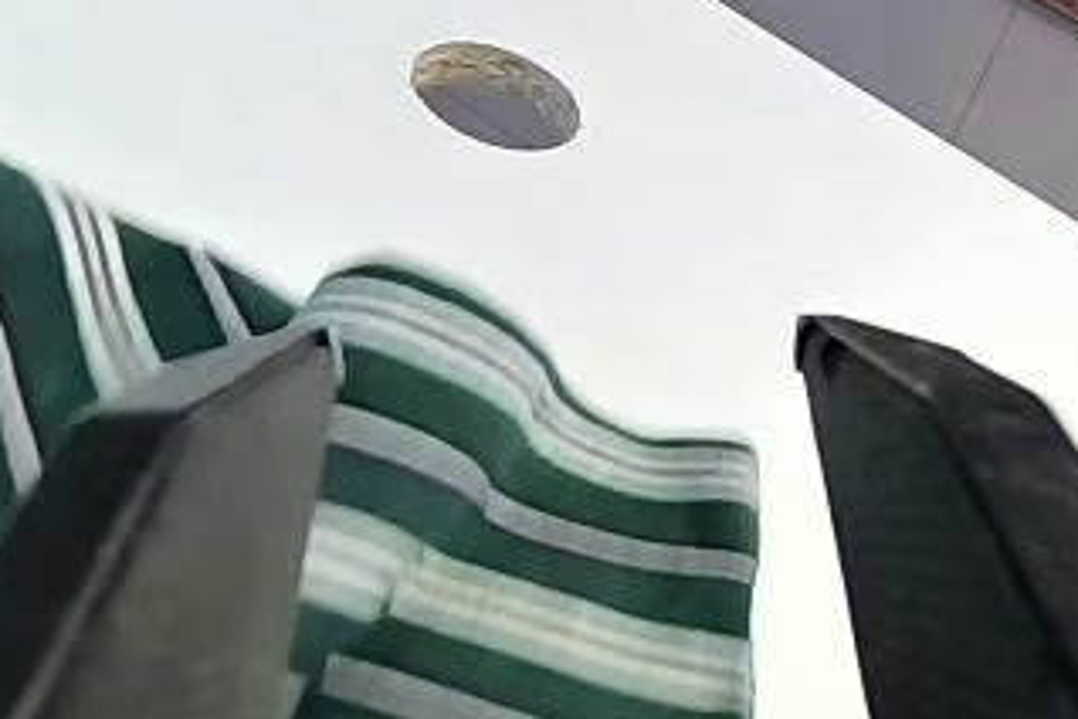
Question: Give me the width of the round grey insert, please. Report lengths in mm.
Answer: 51

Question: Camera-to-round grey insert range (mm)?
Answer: 302

